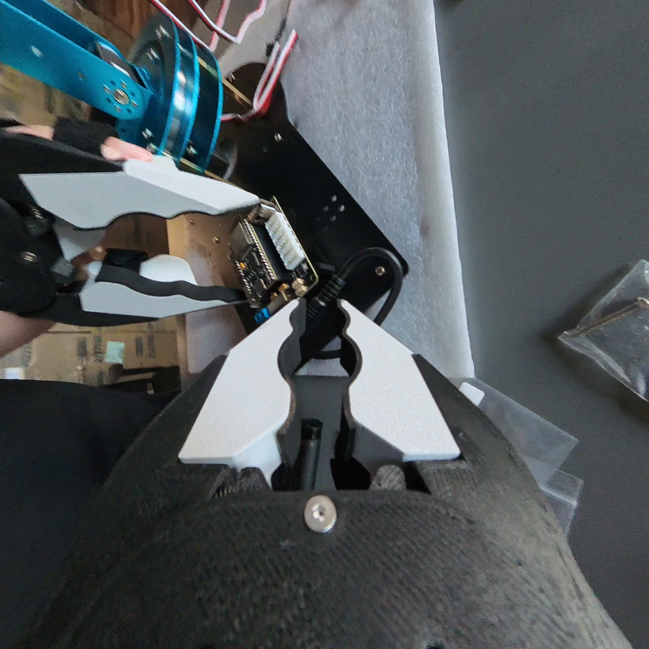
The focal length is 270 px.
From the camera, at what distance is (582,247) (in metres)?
0.111

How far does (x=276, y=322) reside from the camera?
0.112m

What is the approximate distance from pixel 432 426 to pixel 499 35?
0.601 ft

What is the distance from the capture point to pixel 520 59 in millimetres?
125

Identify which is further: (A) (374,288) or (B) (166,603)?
(A) (374,288)

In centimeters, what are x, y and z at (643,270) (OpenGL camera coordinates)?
(11.7, 2.0, -10.0)

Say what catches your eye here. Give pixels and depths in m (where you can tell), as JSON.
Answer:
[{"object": "black cable plug", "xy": [321, 296]}, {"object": "blue disc assembly", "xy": [175, 91], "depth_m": 0.160}]

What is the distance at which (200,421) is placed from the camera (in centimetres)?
7.2

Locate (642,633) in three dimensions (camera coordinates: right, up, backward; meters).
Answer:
(0.115, -0.112, -0.099)

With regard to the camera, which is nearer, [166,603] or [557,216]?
[166,603]

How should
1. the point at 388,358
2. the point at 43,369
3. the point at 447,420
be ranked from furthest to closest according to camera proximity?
the point at 43,369 > the point at 388,358 > the point at 447,420

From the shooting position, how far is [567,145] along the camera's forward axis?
4.50 inches

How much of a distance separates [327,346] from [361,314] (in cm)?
6.6

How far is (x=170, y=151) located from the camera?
0.598 ft

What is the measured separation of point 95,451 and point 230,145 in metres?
0.308

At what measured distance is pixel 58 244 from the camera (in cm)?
15.2

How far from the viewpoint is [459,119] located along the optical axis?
14.0 cm

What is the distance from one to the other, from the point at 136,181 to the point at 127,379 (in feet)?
7.376
